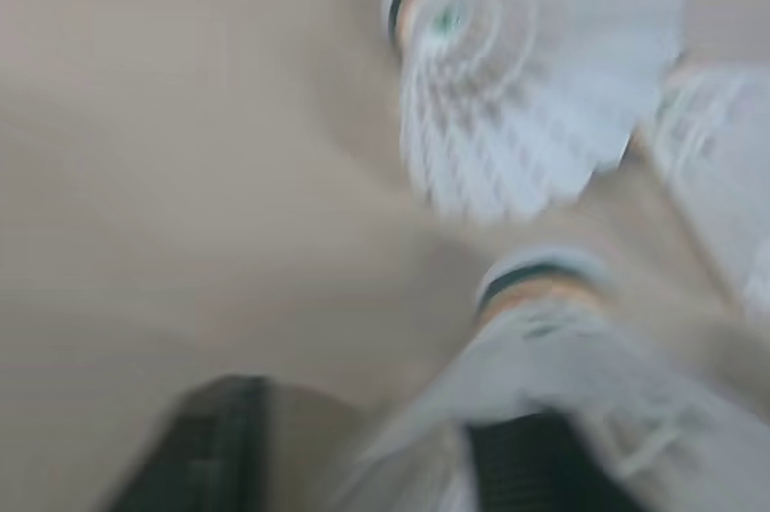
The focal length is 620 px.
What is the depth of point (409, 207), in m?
0.14
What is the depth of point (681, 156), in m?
0.15
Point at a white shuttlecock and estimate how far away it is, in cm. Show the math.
Location: (540, 58)
Endpoints: (401, 89), (661, 89)
Size in pixels = 661 - 401 = 260 px
Physical size ≈ 6.7 cm
Distance from the camera = focal length × physical size / size in pixels = 620 × 6.7 / 260 = 16.0 cm
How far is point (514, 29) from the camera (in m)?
0.15
